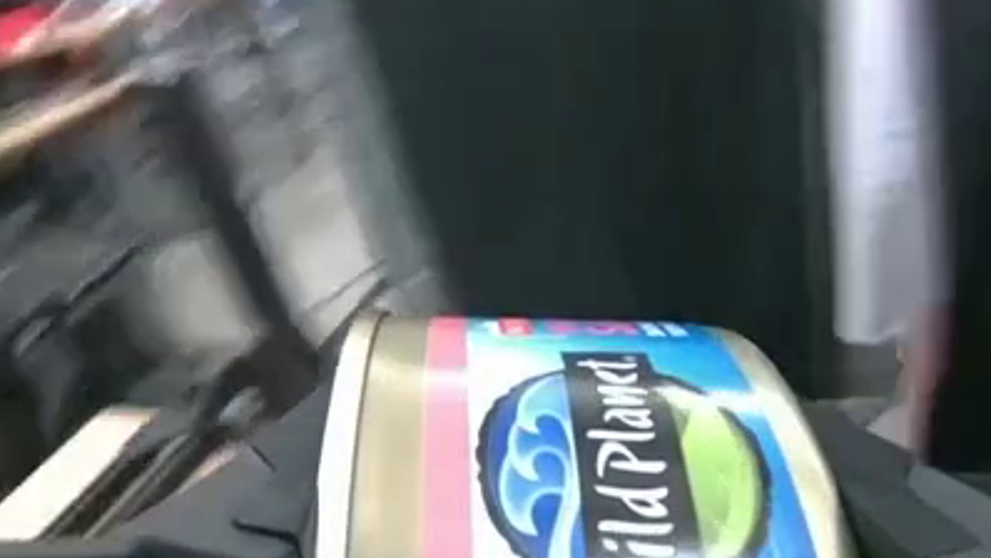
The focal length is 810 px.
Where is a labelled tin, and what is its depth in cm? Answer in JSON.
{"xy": [581, 521], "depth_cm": 6.7}
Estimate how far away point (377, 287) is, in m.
2.83
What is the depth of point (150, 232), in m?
3.67
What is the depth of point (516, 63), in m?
1.33
